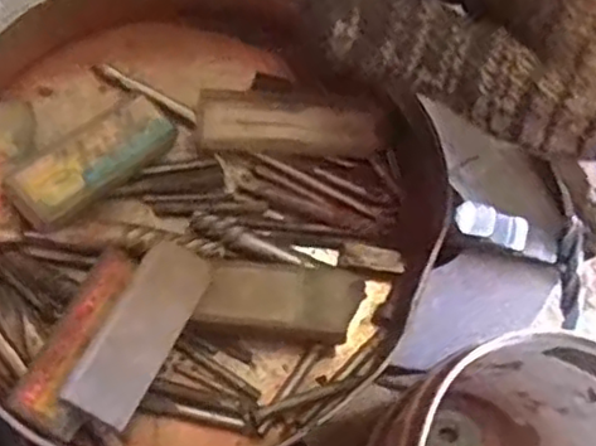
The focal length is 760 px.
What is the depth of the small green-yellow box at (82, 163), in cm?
31.8
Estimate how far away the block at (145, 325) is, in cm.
28.9
